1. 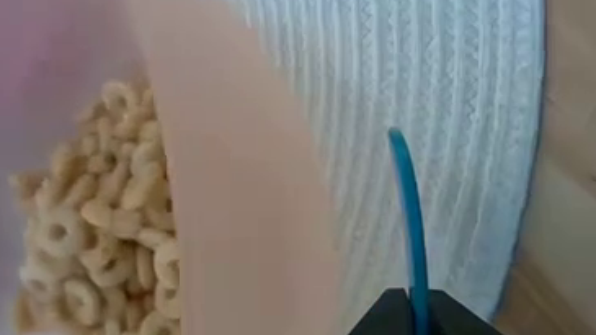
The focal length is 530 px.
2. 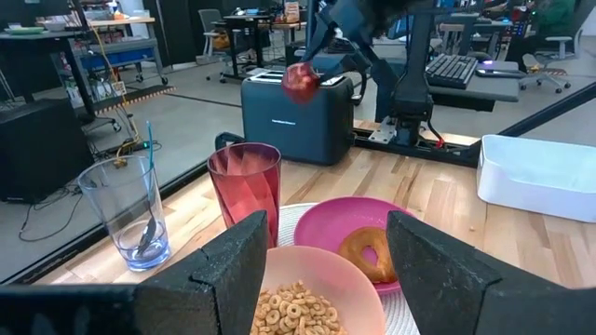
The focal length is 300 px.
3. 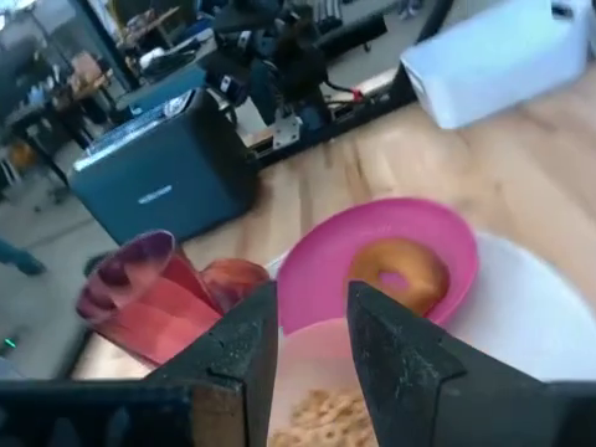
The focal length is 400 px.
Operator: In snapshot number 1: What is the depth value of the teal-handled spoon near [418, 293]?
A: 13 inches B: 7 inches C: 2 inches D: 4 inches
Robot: D
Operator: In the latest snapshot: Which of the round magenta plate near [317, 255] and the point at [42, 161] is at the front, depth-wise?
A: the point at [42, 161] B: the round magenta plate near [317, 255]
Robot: B
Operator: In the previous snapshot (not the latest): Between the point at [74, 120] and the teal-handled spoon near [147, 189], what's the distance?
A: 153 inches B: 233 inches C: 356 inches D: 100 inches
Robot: D
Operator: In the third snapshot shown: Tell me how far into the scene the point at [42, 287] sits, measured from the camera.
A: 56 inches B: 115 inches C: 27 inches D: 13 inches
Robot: B
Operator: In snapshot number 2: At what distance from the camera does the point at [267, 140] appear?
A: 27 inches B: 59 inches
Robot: A
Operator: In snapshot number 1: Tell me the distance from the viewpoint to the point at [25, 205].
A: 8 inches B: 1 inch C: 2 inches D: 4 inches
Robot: A
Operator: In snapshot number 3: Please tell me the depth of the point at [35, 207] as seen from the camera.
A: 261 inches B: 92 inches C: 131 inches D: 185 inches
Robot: D
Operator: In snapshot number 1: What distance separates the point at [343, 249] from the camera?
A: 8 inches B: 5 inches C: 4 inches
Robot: B
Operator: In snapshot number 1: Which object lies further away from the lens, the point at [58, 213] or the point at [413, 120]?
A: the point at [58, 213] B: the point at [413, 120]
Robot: A
